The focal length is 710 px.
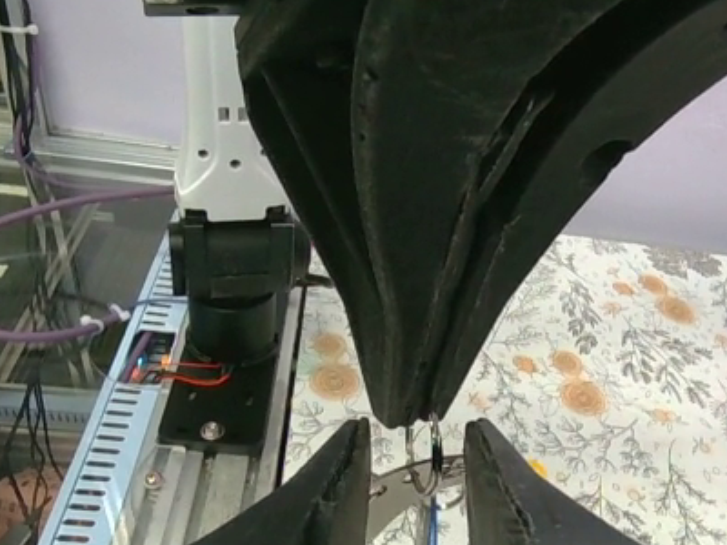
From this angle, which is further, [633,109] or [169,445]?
[169,445]

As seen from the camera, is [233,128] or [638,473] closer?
[233,128]

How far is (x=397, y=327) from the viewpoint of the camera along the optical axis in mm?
126

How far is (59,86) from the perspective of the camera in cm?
75.9

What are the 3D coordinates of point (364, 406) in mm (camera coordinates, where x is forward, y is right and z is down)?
(531, 1, 101)

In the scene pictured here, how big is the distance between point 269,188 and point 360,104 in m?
0.356

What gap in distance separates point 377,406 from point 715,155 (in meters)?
0.748

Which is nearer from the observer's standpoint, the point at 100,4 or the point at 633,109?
the point at 633,109

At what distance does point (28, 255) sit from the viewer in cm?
68.2

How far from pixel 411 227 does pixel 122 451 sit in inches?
16.58

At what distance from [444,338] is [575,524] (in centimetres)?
5.3

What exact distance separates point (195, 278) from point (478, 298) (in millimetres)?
352

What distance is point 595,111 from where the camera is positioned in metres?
0.091

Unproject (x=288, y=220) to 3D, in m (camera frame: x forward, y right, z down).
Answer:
(0.453, -0.046, -0.031)

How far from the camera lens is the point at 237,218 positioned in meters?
0.440

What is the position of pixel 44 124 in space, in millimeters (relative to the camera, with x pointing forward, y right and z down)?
(774, -326, -150)

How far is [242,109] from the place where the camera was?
0.405 metres

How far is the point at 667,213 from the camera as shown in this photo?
82.1 centimetres

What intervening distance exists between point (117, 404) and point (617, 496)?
360 millimetres

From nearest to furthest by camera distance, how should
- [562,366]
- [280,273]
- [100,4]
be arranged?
[280,273], [562,366], [100,4]

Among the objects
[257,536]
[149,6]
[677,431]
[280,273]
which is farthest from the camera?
[677,431]

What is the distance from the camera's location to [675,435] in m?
0.541

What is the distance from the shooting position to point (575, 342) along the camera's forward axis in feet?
2.021
